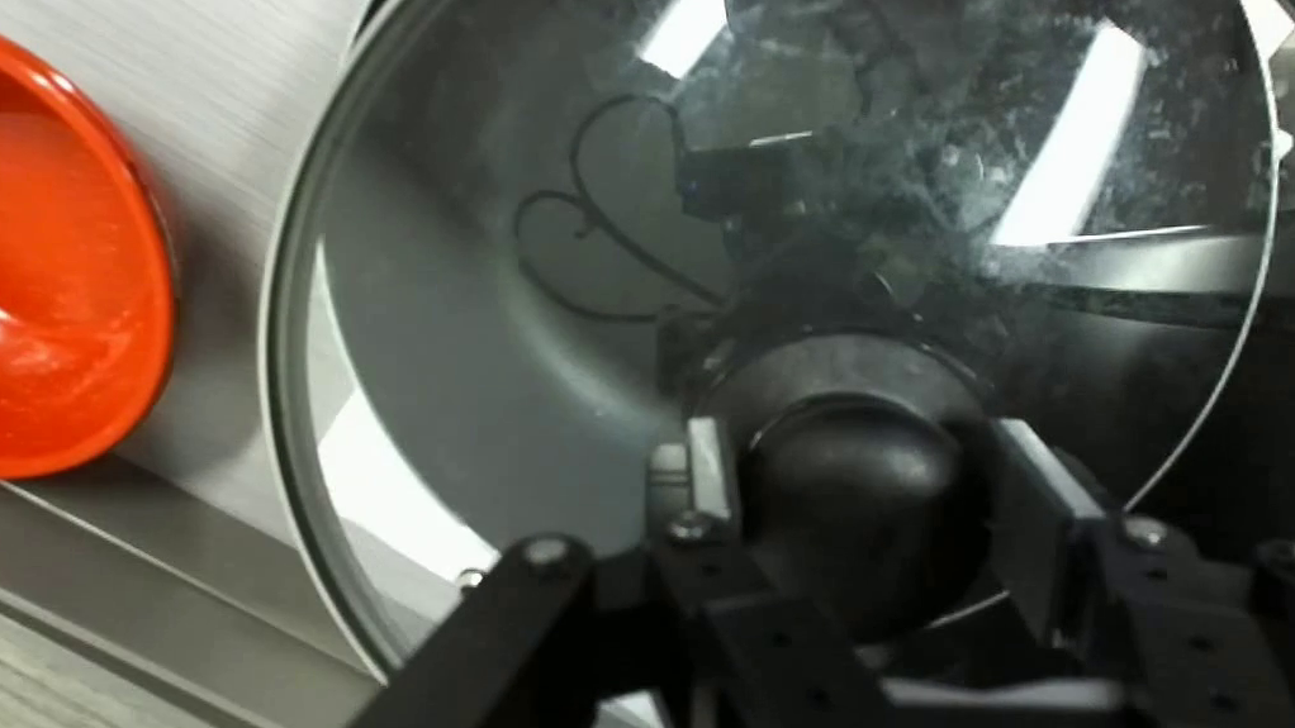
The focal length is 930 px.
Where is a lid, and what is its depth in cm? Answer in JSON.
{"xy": [833, 237], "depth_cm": 17.4}
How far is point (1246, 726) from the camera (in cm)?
8.5
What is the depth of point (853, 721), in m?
0.085
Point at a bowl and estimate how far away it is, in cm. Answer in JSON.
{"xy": [15, 253], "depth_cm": 36.4}
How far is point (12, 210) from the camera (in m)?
0.358
